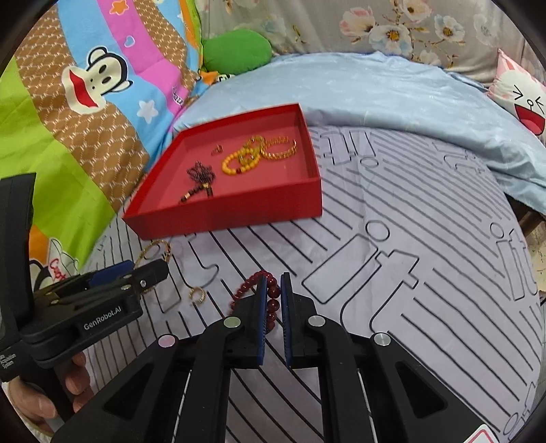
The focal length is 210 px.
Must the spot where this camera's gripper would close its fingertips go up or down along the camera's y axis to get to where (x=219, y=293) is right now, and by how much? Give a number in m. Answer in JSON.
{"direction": "down", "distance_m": 0.024}

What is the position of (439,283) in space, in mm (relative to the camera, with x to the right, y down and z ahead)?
(149, 48, 144)

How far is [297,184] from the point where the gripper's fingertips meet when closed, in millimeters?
95

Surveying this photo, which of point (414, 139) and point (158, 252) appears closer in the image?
point (158, 252)

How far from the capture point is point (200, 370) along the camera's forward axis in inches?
2.06

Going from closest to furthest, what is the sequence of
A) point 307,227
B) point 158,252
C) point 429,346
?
point 429,346
point 307,227
point 158,252

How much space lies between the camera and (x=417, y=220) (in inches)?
7.45

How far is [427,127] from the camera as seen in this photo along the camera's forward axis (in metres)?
0.274

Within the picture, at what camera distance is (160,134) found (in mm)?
419

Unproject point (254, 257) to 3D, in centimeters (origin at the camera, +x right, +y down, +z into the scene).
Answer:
(-1.9, 2.8, 20.4)

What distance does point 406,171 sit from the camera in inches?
9.33

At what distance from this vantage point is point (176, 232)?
0.240m

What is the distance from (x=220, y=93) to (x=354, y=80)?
15.40 inches

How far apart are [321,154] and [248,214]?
156 millimetres

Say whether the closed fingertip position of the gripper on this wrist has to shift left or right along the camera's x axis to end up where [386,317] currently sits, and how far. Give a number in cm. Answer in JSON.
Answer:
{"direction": "right", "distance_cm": 8.9}

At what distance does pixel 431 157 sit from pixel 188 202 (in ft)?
1.134

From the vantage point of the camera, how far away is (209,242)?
0.229 metres

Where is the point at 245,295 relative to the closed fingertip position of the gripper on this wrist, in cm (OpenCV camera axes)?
(-2.7, 2.2, 5.2)

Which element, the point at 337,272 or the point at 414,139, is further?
the point at 414,139

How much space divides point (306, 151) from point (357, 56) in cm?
86.2

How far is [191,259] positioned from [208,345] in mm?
170

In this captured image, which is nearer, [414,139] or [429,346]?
[429,346]

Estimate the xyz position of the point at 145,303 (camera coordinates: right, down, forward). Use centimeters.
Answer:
(-14.4, 8.2, 19.5)

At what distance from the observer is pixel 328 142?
31.1 cm

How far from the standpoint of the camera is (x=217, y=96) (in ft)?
1.697

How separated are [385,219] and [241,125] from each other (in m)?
0.306

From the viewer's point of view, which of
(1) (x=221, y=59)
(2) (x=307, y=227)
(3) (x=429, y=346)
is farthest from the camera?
(1) (x=221, y=59)
